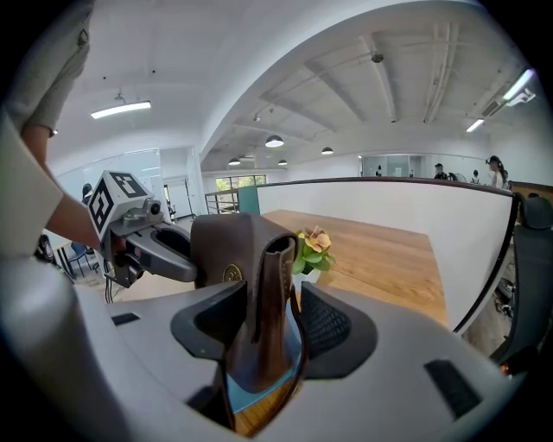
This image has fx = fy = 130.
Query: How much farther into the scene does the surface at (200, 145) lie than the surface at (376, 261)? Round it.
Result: approx. 2.7 metres
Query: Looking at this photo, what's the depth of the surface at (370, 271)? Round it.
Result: approx. 0.3 metres
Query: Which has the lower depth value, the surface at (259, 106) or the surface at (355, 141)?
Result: the surface at (259, 106)
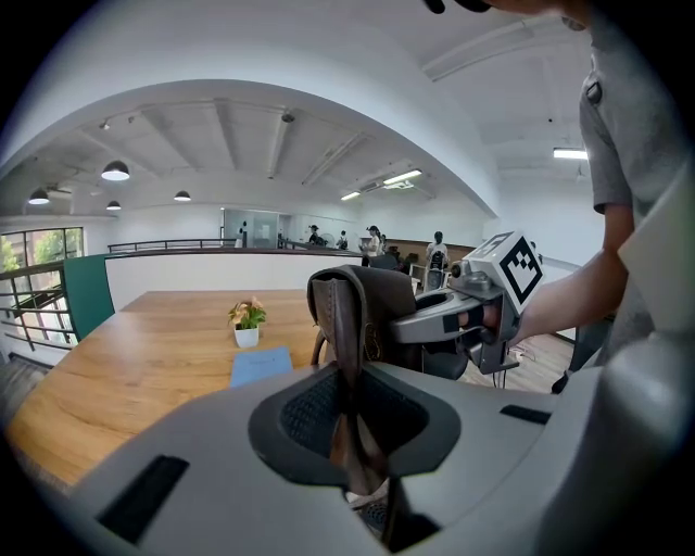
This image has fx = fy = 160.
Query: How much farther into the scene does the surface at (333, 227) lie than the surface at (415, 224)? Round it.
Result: approx. 1.2 metres
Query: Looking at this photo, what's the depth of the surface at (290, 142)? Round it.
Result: approx. 3.1 metres
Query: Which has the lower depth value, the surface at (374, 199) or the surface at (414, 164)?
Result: the surface at (414, 164)
